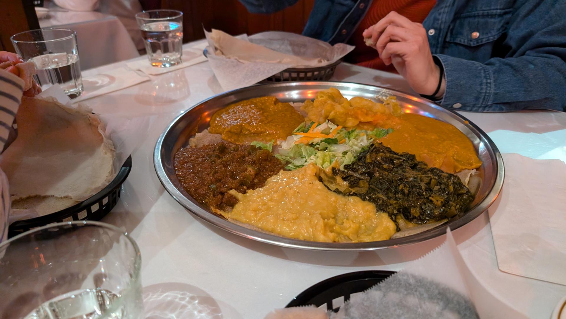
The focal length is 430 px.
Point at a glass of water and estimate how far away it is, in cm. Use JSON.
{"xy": [52, 58], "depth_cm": 57.6}
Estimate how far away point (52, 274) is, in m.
0.314
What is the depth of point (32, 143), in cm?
40.4
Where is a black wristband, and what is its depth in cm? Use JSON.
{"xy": [439, 80], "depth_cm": 59.4}
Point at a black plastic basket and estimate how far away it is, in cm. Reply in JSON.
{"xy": [300, 73], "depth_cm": 64.0}
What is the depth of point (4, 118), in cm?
32.6
